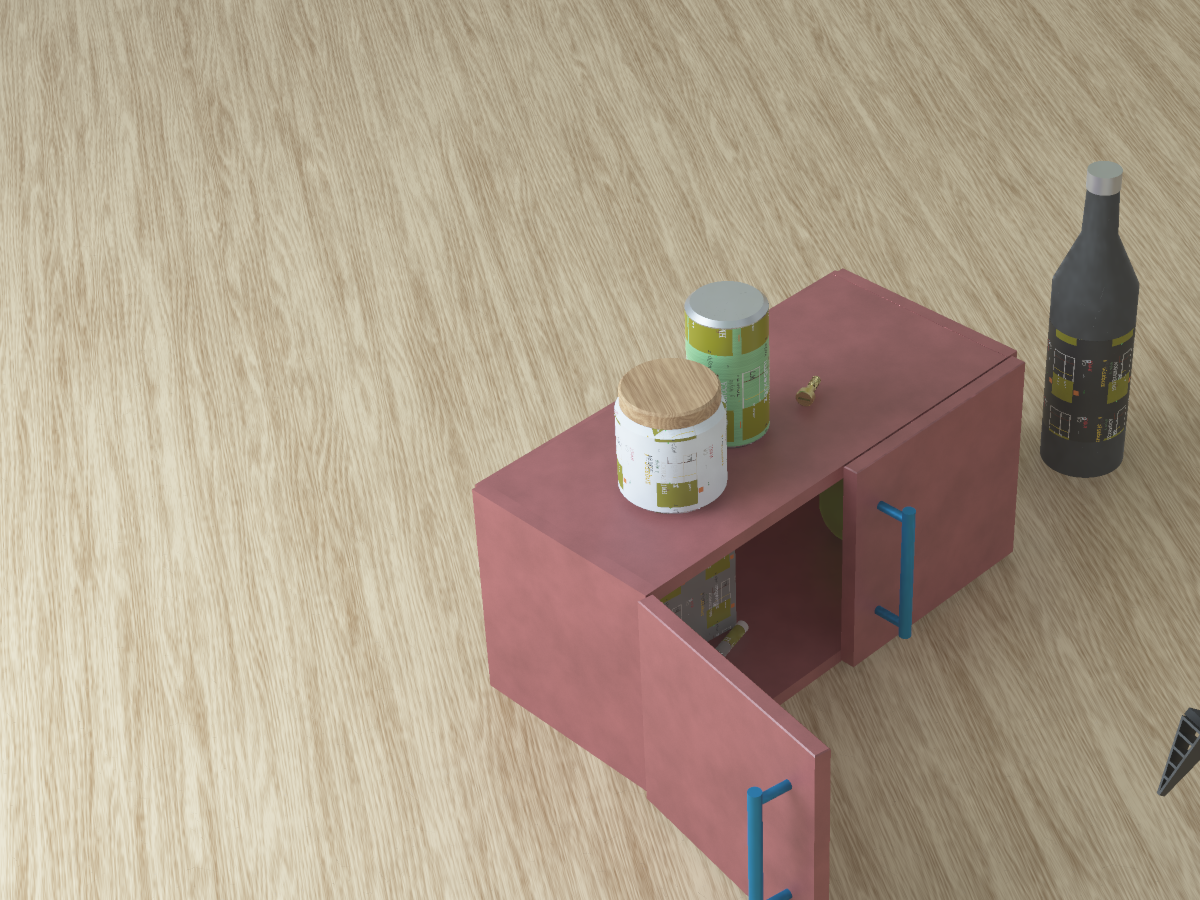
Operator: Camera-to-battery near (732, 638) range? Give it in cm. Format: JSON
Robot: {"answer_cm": 212}
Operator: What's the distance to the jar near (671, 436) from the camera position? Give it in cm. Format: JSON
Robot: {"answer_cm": 191}
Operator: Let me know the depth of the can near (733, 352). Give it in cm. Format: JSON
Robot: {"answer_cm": 197}
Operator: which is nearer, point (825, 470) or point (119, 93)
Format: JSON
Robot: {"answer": "point (825, 470)"}
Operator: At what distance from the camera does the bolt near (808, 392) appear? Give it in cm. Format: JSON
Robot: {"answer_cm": 206}
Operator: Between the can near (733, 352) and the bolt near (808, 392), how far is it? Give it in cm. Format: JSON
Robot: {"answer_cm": 12}
